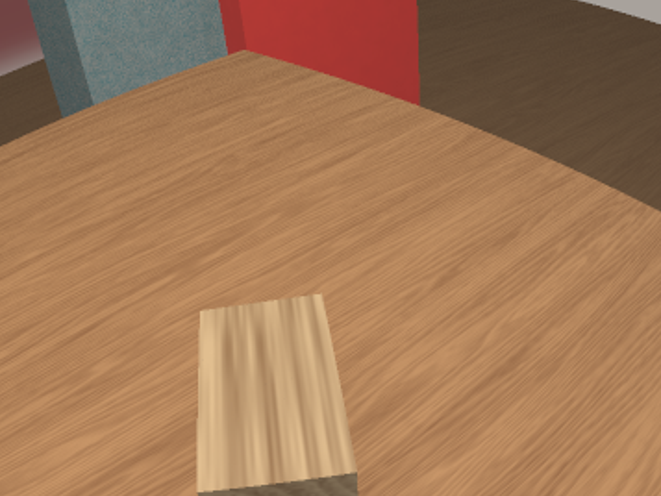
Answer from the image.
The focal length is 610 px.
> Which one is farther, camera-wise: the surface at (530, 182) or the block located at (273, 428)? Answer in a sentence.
The surface at (530, 182) is farther.
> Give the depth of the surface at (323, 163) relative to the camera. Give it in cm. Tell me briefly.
About 53 centimetres from the camera.
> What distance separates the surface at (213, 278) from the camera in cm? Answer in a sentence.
The surface at (213, 278) sits about 41 centimetres away.
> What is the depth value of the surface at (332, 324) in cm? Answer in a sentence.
I'd say 37 centimetres.
